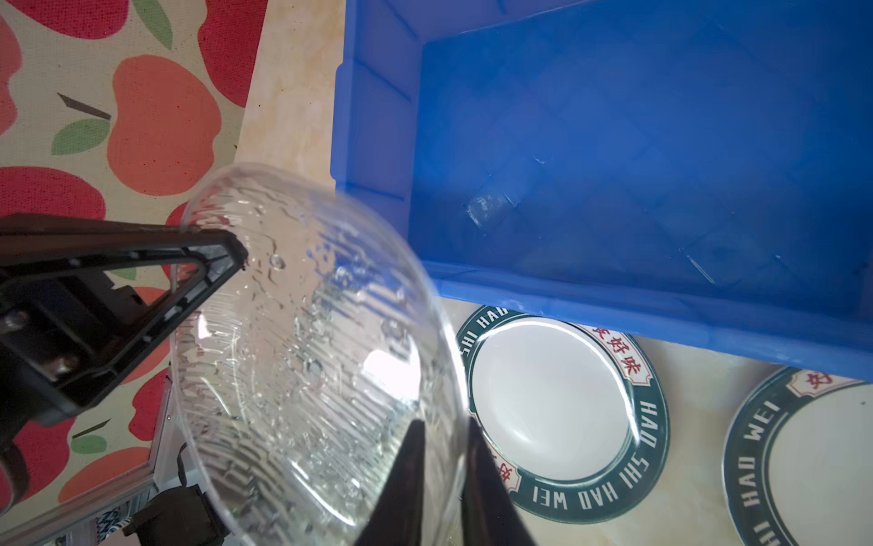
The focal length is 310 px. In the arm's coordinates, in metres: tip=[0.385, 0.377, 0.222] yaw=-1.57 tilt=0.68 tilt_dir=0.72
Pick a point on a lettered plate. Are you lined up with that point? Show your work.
Lettered plate: pixel (798, 446)
Going straight down, the gripper lands at: (544, 326)
Error right in the image ≈ 0.156 m
Error up in the image ≈ -0.060 m
Image right, in the arm's axes = (cos(yaw), sin(yaw)) = (cos(-1.57), sin(-1.57)) = (0.001, -1.000)
Image up, in the arm's axes = (-sin(yaw), cos(yaw)) = (1.000, 0.001)
Move = error right × image right + error up × image up = 0.156 × (0.001, -1.000) + (-0.060) × (1.000, 0.001) = (-0.060, -0.156) m
New position = tip + move = (0.385, 0.377) + (-0.060, -0.156) = (0.325, 0.221) m
Distance to move = √((-0.060)² + (-0.156)²) = 0.167 m
Lined up (within 0.02 m)? 0.167 ≥ 0.02, so no
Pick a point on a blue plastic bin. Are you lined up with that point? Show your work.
Blue plastic bin: pixel (614, 162)
Going straight down, the gripper lands at: (544, 326)
Error right in the image ≈ 0.055 m
Error up in the image ≈ 0.127 m
Image right, in the arm's axes = (cos(yaw), sin(yaw)) = (cos(-1.57), sin(-1.57)) = (0.001, -1.000)
Image up, in the arm's axes = (-sin(yaw), cos(yaw)) = (1.000, 0.001)
Move = error right × image right + error up × image up = 0.055 × (0.001, -1.000) + 0.127 × (1.000, 0.001) = (0.127, -0.055) m
New position = tip + move = (0.385, 0.377) + (0.127, -0.055) = (0.512, 0.322) m
Distance to move = √(0.127² + (-0.055)²) = 0.138 m
Lined up (within 0.02 m)? 0.138 ≥ 0.02, so no
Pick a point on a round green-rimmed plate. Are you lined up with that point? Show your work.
Round green-rimmed plate: pixel (568, 404)
Going straight down, the gripper lands at: (544, 326)
Error right in the image ≈ 0.018 m
Error up in the image ≈ -0.063 m
Image right, in the arm's axes = (cos(yaw), sin(yaw)) = (cos(-1.57), sin(-1.57)) = (0.001, -1.000)
Image up, in the arm's axes = (-sin(yaw), cos(yaw)) = (1.000, 0.001)
Move = error right × image right + error up × image up = 0.018 × (0.001, -1.000) + (-0.063) × (1.000, 0.001) = (-0.063, -0.018) m
New position = tip + move = (0.385, 0.377) + (-0.063, -0.018) = (0.322, 0.359) m
Distance to move = √((-0.063)² + (-0.018)²) = 0.066 m
Lined up (within 0.02 m)? 0.066 ≥ 0.02, so no
